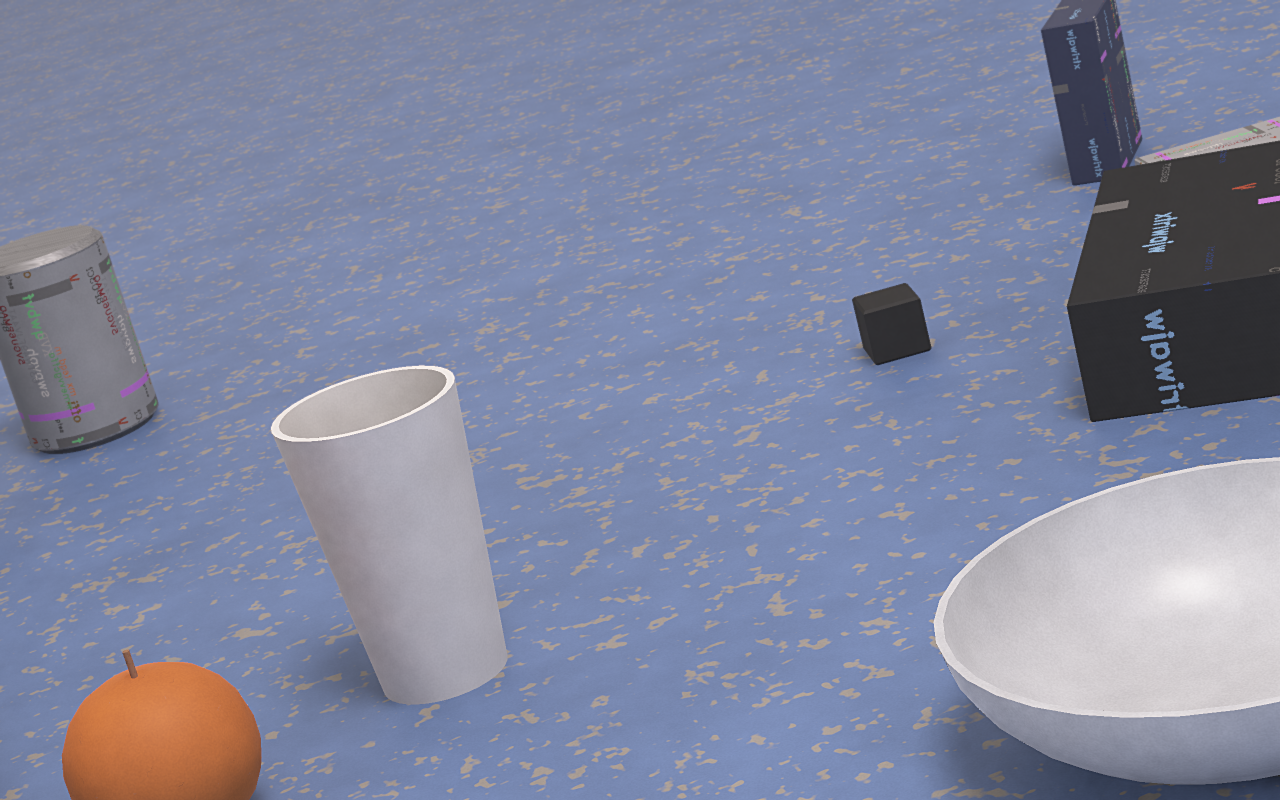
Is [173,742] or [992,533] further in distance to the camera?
[992,533]

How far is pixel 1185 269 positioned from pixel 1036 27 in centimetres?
76.4

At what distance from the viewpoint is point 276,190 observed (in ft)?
6.238

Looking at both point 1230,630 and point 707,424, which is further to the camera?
point 707,424

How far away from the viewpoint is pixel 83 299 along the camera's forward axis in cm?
136.2

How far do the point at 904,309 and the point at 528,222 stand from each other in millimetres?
482

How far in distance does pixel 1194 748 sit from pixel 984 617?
0.129m

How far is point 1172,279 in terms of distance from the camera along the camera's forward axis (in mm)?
1029

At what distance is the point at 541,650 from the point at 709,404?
0.250m

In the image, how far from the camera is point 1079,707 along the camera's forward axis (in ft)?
2.651

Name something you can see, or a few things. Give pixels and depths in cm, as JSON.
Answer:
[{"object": "cup", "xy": [400, 526], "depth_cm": 92.3}, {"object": "box", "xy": [1091, 87], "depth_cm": 135.6}]

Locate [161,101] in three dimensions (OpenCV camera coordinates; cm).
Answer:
(-46.0, -28.7, 242.3)

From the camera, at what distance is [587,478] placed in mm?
1140

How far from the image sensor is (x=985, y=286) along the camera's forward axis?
1255mm

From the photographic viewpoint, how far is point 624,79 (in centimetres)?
196.3

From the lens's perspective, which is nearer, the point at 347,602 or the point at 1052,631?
the point at 1052,631

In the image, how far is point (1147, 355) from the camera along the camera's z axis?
103.3 centimetres

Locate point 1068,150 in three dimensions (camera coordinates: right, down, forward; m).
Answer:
(0.233, -0.136, 1.374)
